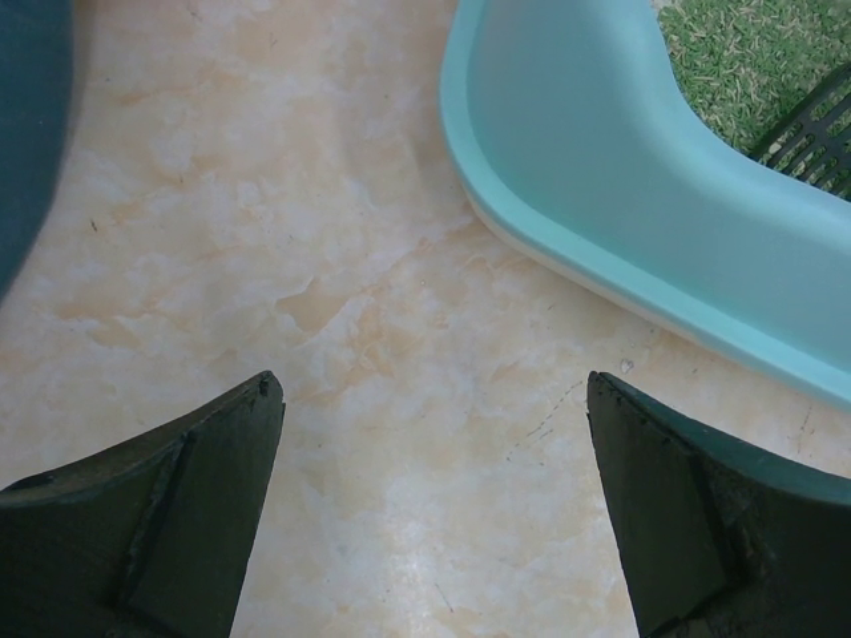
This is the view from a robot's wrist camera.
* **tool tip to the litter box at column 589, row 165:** 4.4 in.
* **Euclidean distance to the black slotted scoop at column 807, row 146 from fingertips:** 13.4 in.
